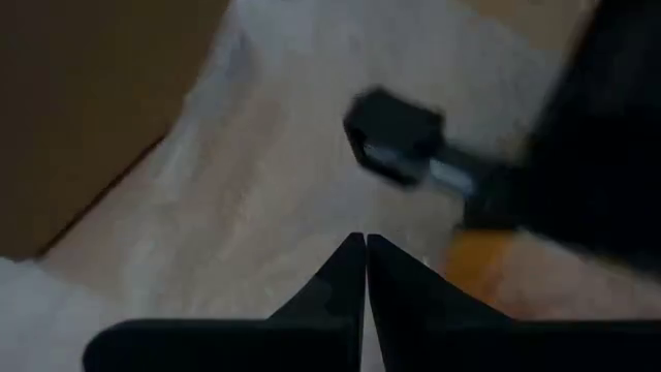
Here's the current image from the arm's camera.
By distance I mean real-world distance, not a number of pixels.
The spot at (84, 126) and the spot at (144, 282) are 108 millimeters apart.
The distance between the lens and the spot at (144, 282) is 213 millimeters.
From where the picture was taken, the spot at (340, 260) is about 83 millimeters away.
